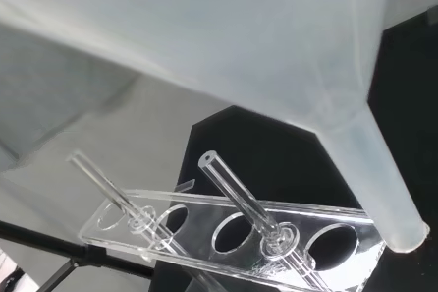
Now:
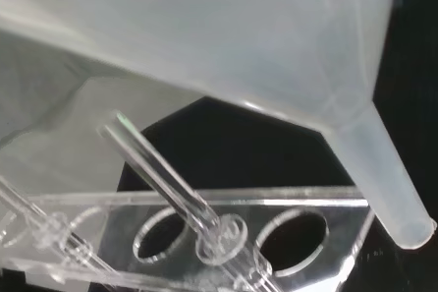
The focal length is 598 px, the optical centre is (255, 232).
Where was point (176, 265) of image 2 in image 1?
[244, 258]
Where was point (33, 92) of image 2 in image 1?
[101, 78]
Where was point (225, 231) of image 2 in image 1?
[282, 235]
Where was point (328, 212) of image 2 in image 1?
[359, 228]
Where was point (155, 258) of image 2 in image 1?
[229, 251]
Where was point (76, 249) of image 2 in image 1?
[163, 237]
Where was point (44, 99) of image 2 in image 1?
[110, 84]
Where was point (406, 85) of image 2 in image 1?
[436, 103]
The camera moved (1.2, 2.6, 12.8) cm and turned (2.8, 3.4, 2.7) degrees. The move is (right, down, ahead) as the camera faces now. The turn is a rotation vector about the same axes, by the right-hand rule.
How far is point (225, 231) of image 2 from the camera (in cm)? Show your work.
Match in image 1: (282, 235)
Lens distortion: small
Without the rotation = (282, 235) rotated by (-2.8, -3.4, -2.7) degrees = (247, 264)
Disparity in y = 264 - 231 = 33 px
Pixels from centre = 264 - 232 = 32 px
Depth = (focal length · move down - pixels from centre · move ahead) / disparity = (598 · 2.6 - 32 · 12.8) / 33 = (1554.8 - 409.6) / 33 = 1145.2 / 33 = 34.7 cm
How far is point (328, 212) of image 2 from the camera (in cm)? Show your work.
Match in image 1: (359, 228)
Lens distortion: small
Without the rotation = (359, 228) rotated by (-2.8, -3.4, -2.7) degrees = (323, 253)
Disparity in y = 253 - 212 = 41 px
Pixels from centre = 253 - 232 = 21 px
Depth = (focal length · move down - pixels from centre · move ahead) / disparity = (598 · 2.6 - 21 · 12.8) / 41 = (1554.8 - 268.8) / 41 = 1286 / 41 = 31.4 cm
